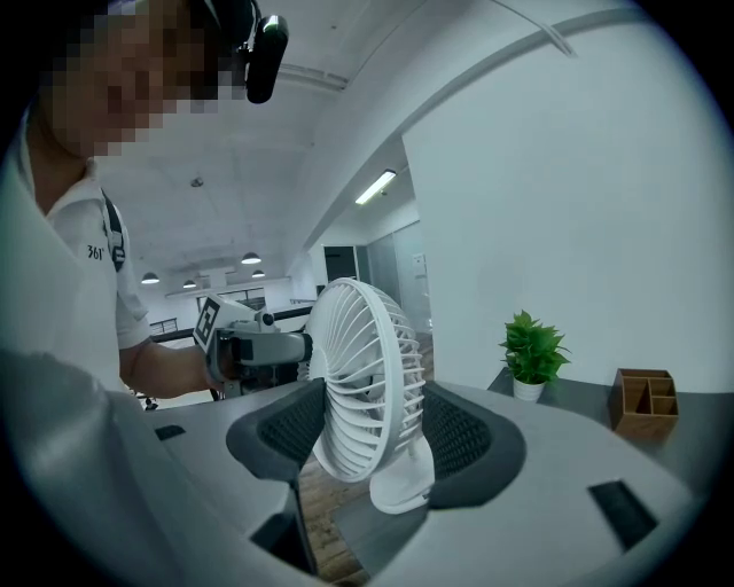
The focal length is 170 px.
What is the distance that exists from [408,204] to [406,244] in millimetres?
852

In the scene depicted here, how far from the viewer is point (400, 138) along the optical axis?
93.3 centimetres

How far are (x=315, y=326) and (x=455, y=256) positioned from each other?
82.8 cm

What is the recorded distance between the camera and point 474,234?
26.99 inches

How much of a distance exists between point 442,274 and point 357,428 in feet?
2.930

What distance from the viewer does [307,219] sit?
9.001 feet

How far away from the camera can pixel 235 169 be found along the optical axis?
2.223 metres

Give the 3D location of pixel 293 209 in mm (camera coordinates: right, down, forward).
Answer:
(-1918, -2110, 3745)

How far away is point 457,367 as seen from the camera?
2.804 ft

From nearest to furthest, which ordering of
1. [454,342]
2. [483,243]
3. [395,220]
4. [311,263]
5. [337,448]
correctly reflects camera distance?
[337,448] → [483,243] → [454,342] → [395,220] → [311,263]

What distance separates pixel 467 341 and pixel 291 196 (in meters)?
4.608

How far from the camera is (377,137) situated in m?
1.002

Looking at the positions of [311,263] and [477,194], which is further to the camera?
[311,263]

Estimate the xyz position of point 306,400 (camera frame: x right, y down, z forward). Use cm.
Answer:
(-3.3, 5.3, 7.6)

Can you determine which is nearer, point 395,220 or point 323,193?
point 323,193

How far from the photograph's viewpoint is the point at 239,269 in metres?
4.808

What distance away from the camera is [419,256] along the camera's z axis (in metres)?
3.375

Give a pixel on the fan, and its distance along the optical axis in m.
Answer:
(361, 385), 0.091 m
